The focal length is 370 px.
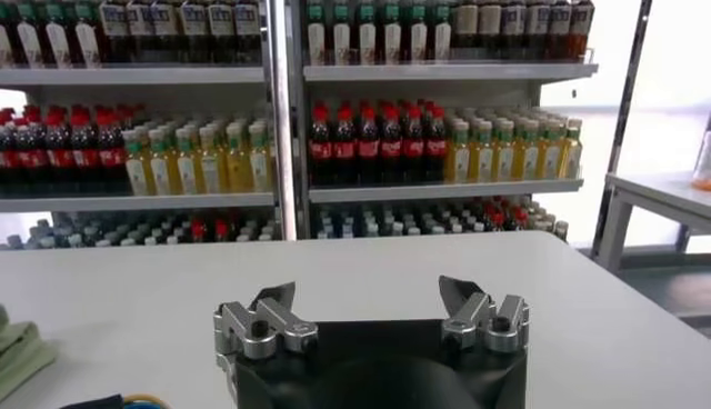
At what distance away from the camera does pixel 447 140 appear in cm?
115.3

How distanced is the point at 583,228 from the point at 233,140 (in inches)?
66.84

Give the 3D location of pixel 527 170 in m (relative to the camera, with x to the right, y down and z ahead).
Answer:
(0.531, -0.121, 1.166)

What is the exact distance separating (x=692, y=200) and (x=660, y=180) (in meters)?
0.186

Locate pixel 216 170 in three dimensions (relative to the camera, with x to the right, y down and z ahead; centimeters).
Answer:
(-42.7, -11.4, 109.3)

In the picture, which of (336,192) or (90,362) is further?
(336,192)

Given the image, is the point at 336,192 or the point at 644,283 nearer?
the point at 336,192

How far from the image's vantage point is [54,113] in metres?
1.121

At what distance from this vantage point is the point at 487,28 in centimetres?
106.5

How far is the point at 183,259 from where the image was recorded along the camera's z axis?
0.557 metres

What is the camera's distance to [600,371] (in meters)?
0.342

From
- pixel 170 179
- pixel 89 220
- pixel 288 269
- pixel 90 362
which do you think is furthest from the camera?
pixel 89 220

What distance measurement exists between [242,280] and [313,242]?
14.3 centimetres

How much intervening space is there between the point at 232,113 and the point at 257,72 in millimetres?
373

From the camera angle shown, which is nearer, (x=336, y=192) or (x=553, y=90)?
(x=336, y=192)

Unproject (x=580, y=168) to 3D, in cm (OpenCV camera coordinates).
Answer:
(71.6, -13.1, 118.8)

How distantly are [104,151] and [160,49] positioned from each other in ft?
1.096

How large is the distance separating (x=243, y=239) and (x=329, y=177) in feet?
1.103

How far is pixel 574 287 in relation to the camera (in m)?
0.477

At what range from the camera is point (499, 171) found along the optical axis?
45.83 inches

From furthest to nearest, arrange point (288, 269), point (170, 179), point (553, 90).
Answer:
point (553, 90) > point (170, 179) > point (288, 269)

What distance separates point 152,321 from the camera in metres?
0.419

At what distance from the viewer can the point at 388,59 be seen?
1.076 meters
